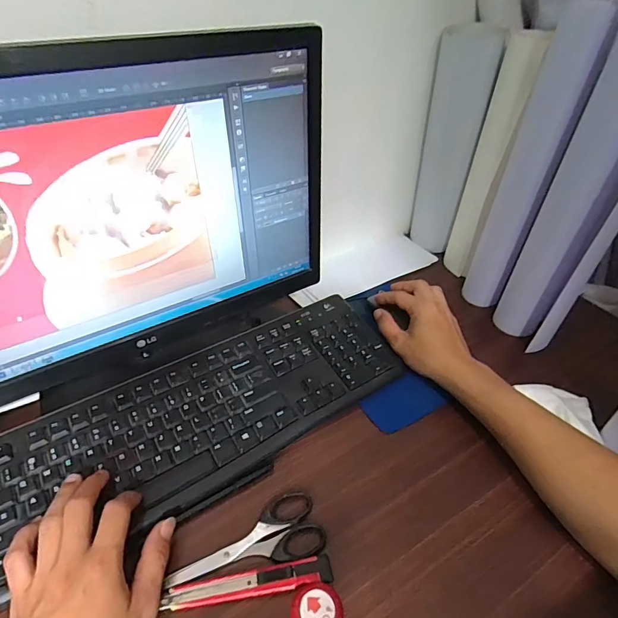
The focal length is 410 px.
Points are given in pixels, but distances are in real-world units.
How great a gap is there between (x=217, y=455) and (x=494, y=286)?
1.417 feet

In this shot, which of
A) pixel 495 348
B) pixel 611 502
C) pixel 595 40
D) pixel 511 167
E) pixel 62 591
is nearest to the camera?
pixel 62 591

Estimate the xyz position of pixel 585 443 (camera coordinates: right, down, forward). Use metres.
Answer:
(0.262, 0.128, 0.390)

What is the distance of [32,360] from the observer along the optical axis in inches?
14.79

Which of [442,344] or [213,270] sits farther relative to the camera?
[442,344]

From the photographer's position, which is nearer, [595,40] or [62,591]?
[62,591]

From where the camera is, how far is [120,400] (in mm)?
437

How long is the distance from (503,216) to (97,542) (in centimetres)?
55.8

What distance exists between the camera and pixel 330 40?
58.0cm

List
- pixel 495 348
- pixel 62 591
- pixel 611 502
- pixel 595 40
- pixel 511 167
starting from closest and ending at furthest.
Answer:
pixel 62 591, pixel 611 502, pixel 595 40, pixel 511 167, pixel 495 348

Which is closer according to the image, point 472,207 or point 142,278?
point 142,278

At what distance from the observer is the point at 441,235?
685mm

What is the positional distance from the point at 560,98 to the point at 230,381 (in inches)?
18.04

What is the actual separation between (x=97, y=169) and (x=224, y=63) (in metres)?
0.132

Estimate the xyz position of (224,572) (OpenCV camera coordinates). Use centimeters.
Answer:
(-7.1, 22.2, 34.6)

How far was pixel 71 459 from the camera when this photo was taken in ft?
1.285

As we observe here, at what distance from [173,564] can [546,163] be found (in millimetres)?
549

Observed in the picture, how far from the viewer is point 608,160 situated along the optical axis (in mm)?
397

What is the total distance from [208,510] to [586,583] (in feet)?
1.120

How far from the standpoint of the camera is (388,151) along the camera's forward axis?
2.070 ft

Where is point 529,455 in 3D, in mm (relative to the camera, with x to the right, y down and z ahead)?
(213, 141, 397)

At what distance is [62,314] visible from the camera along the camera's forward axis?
1.201ft

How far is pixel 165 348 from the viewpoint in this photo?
52.1cm
